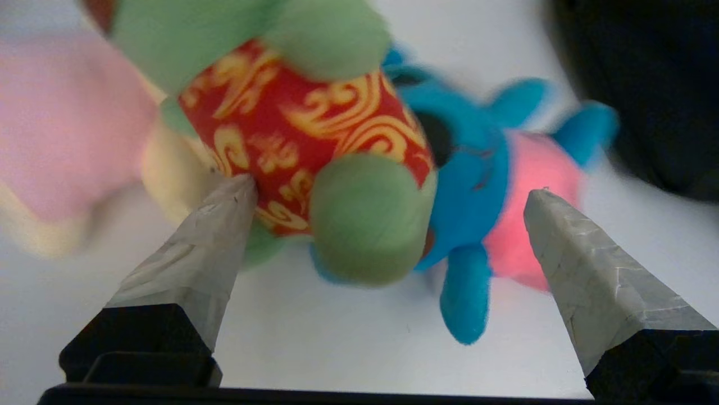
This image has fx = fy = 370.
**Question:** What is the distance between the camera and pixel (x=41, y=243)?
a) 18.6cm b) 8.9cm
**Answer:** a) 18.6cm

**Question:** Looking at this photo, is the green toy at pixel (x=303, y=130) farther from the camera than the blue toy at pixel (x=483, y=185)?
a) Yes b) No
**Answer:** b) No

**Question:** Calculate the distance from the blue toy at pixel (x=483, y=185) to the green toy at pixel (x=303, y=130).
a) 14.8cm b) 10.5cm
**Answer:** b) 10.5cm

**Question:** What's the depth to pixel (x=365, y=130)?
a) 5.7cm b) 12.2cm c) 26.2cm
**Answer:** b) 12.2cm

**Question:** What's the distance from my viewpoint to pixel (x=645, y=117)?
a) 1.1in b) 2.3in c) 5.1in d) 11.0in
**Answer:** d) 11.0in

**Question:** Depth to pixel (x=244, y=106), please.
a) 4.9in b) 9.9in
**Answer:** a) 4.9in

